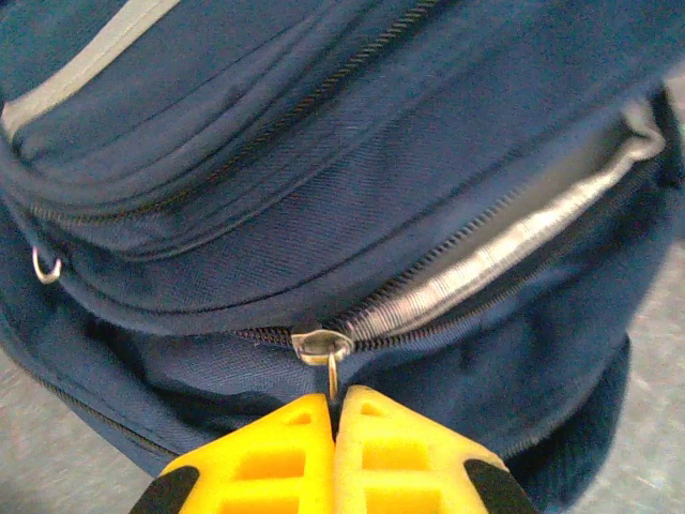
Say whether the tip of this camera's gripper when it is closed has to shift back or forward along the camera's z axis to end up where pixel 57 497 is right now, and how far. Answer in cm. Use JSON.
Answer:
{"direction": "forward", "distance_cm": 10.0}

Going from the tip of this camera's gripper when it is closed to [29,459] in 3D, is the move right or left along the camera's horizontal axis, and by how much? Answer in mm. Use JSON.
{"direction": "left", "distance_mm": 146}

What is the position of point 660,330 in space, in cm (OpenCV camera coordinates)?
(20.3, 4.5, 26.1)

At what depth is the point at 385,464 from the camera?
7.2 cm

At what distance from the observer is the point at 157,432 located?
0.503 feet

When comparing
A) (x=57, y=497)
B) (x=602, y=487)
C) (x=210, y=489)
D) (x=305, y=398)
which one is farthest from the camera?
(x=602, y=487)

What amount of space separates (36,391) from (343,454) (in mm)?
206

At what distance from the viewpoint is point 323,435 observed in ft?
0.23

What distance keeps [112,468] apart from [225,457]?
17.7 cm

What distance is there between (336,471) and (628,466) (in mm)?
255

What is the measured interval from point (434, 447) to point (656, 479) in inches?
9.94

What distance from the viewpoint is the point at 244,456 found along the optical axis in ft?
0.23

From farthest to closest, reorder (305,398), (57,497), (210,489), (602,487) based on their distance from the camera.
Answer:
1. (602,487)
2. (57,497)
3. (305,398)
4. (210,489)

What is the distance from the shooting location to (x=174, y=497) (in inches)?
2.19

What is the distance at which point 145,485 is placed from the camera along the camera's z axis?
0.657ft

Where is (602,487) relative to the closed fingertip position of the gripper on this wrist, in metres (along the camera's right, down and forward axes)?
(0.145, 0.092, 0.137)

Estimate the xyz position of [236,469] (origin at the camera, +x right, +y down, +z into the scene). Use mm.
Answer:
(-15, 32, 64)

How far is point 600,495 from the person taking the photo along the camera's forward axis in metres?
0.23

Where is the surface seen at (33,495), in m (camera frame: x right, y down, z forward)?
(-0.140, 0.110, 0.193)

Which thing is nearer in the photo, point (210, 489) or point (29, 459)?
point (210, 489)

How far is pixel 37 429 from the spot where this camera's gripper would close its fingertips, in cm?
18.6

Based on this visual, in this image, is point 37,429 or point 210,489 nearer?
point 210,489

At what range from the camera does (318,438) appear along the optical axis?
0.231 ft

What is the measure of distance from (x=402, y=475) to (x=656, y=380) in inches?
10.59

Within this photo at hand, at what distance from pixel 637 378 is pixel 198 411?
0.25 m

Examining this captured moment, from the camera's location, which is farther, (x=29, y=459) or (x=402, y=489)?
(x=29, y=459)

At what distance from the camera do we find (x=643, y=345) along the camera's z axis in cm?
25.7
